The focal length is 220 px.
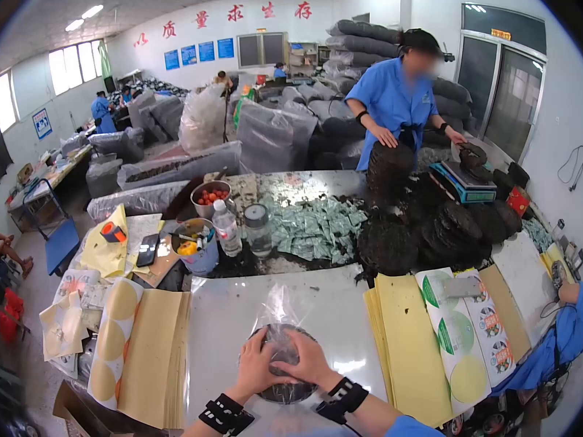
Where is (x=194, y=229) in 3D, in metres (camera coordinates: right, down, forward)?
(-0.325, 0.034, 0.699)

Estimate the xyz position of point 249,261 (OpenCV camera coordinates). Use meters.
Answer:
(-0.135, 0.137, 0.709)

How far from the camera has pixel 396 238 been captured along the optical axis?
0.693 m

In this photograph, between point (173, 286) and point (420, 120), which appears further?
point (420, 120)

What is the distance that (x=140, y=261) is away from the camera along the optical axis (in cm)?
63.8

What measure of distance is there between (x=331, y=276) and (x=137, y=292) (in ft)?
1.981

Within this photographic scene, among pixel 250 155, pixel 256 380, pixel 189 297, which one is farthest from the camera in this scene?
pixel 250 155

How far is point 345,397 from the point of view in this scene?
33.3 cm

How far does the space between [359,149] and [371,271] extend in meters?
1.294

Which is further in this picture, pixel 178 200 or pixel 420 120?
pixel 420 120

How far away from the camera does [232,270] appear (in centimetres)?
68.0

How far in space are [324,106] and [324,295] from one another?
5.896ft

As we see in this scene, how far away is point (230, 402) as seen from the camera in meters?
0.311

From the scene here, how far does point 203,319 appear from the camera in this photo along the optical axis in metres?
0.546

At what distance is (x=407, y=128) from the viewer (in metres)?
1.017

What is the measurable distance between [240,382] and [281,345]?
0.399 feet

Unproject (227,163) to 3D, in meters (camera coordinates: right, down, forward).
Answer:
(-0.307, -0.266, 1.024)

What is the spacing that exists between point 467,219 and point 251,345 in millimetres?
823

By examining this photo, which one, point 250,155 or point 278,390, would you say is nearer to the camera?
point 278,390

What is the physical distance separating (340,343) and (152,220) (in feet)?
2.722

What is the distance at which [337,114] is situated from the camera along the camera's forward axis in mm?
1677

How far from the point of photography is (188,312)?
553mm

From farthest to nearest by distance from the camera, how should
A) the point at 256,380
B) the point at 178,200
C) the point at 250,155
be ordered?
1. the point at 250,155
2. the point at 178,200
3. the point at 256,380
